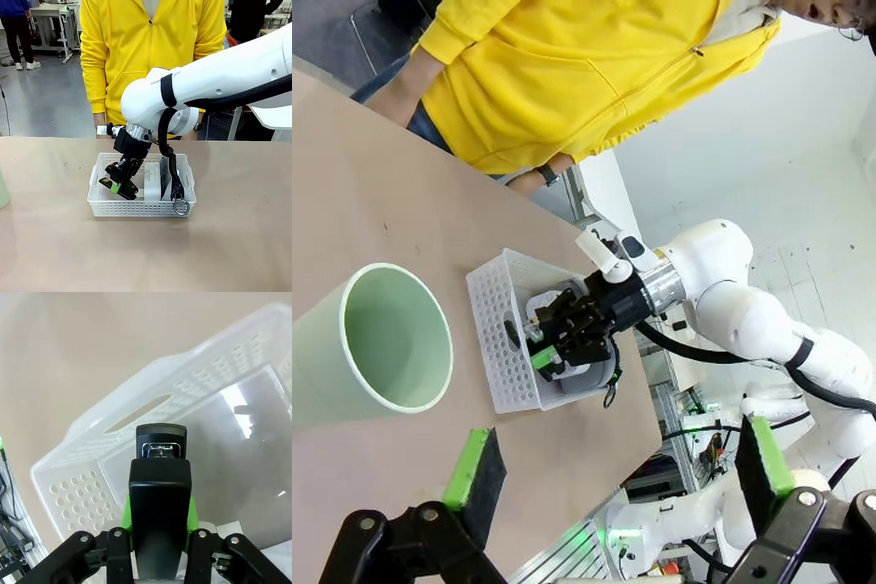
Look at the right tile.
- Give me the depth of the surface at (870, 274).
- Looks like 3068 millimetres.
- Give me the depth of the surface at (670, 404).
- Looks like 2088 millimetres.
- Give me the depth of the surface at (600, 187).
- Looks like 1464 millimetres.
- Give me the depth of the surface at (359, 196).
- Looks like 442 millimetres.
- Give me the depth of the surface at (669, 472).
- Looks like 2364 millimetres.
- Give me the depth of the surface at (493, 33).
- Looks like 604 millimetres.
